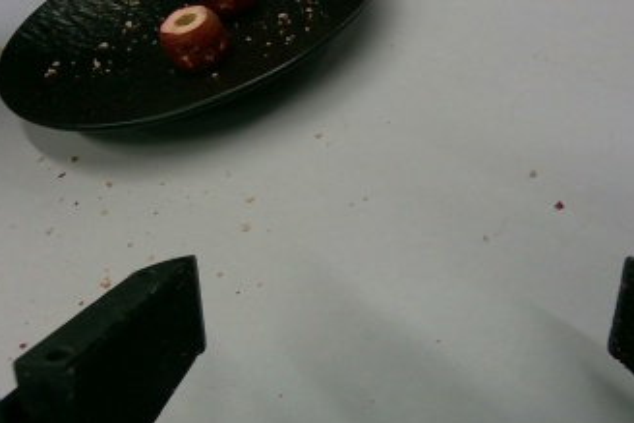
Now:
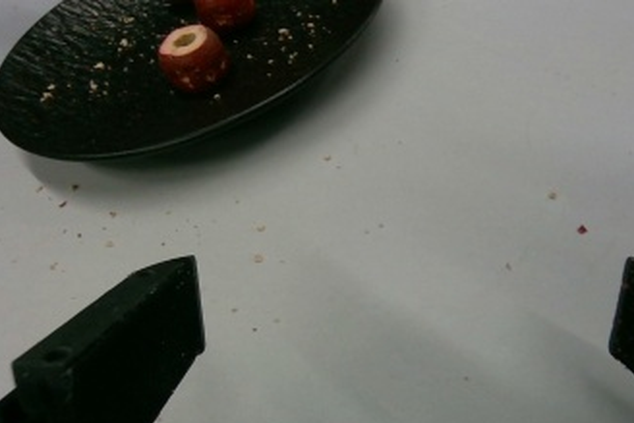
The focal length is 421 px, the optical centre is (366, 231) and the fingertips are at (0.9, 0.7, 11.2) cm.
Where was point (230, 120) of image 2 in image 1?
[226, 94]
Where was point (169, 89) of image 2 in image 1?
[169, 68]
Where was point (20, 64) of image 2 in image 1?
[27, 41]
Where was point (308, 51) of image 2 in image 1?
[304, 33]
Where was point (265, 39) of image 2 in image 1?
[265, 23]
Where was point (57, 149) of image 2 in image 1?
[56, 119]
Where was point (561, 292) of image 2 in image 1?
[536, 263]
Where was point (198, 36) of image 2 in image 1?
[199, 16]
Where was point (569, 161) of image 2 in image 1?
[551, 142]
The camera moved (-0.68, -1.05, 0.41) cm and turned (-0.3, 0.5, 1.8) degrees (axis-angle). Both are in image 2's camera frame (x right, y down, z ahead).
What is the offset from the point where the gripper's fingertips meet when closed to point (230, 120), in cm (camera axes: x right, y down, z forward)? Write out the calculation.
In image 1: (226, 94)
Lens distortion: small
Corrected for the turn = (226, 94) rotated by (0.3, -0.5, -1.8) degrees = (217, 96)
Parallax in y = 96 − 120 = -24 px
Pixels from centre = 96 − 231 = -135 px
Depth = (focal length × move down − pixels from centre × move ahead) / parallax = (421 × (-1.05) − (-135) × 0.41) / (-24) = (-442.05 − (-55.35)) / (-24) = -386.7 / (-24) = 16.1 cm
Right of the camera = (x − centre x) × depth / focal length = (230 − 366) × 16.1 / 421 = -5.2 cm
Down from the camera = (y − centre y) × depth / focal length = (120 − 231) × 16.1 / 421 = -4.2 cm
From the fingertips = (right, down, depth) − fingertips = (-5.2, -4.2, 16.1) − (0.9, 0.7, 11.2) = (-6.1, -4.9, 4.9) cm
Is that point where the fingertips would close? no
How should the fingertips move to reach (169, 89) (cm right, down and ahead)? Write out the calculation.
In image 1: (169, 68)
Lens distortion: small
Corrected for the turn = (169, 68) rotated by (0.3, -0.5, -1.8) degrees = (159, 71)
Parallax in y = 71 − 89 = -18 px
Pixels from centre = 71 − 231 = -160 px
Depth = (focal length × move down − pixels from centre × move ahead) / parallax = (421 × (-1.05) − (-160) × 0.41) / (-18) = (-442.05 − (-65.6)) / (-18) = -376.45 / (-18) = 20.9 cm
Right of the camera = (x − centre x) × depth / focal length = (169 − 366) × 20.9 / 421 = -9.8 cm
Down from the camera = (y − centre y) × depth / focal length = (89 − 231) × 20.9 / 421 = -7.0 cm
From the fingertips = (right, down, depth) − fingertips = (-9.8, -7.0, 20.9) − (0.9, 0.7, 11.2) = (-10.7, -7.7, 9.7) cm
Is that point where the fingertips would close? no
